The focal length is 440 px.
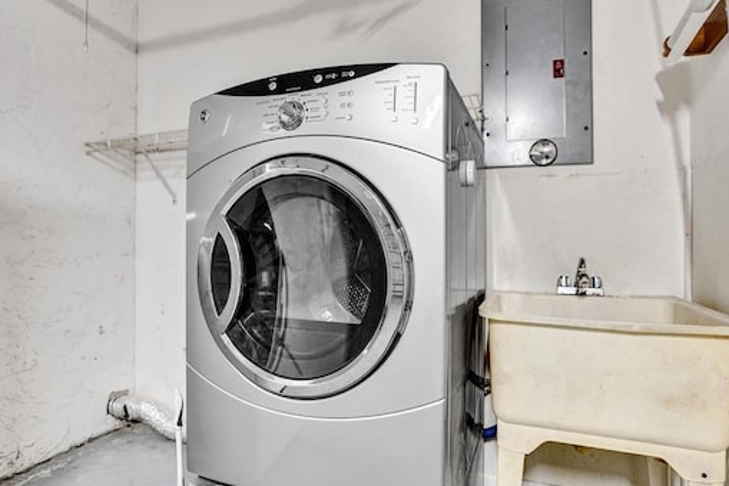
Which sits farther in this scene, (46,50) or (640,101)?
(46,50)

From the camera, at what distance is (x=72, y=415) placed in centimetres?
198

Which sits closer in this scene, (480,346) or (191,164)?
(191,164)

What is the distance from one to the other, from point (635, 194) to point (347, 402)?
124cm

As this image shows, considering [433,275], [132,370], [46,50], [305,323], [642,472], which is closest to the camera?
[433,275]

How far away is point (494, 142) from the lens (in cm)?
170

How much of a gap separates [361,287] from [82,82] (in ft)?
6.15

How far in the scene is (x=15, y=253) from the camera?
179 centimetres

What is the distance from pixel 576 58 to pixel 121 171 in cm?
214

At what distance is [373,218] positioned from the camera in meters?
1.02

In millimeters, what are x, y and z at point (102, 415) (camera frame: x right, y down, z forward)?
(-1299, 853, 2131)

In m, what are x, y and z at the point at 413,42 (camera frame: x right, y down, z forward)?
(0.20, -0.82, 1.84)

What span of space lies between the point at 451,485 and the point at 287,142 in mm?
922

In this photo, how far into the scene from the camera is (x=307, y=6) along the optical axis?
6.71 ft

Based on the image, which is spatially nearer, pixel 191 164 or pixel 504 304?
pixel 191 164

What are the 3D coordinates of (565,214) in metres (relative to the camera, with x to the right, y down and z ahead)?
(0.73, -0.10, 1.62)

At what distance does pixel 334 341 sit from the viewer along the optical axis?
111 centimetres

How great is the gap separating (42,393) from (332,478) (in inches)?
61.8

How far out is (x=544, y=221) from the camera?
1.64 m

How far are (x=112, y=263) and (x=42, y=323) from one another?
1.40ft

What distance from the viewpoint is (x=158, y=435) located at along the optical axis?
2.15 meters

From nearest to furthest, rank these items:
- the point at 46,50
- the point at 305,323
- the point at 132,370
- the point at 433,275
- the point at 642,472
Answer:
the point at 433,275 < the point at 305,323 < the point at 642,472 < the point at 46,50 < the point at 132,370

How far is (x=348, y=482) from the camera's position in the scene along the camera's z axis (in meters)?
1.02
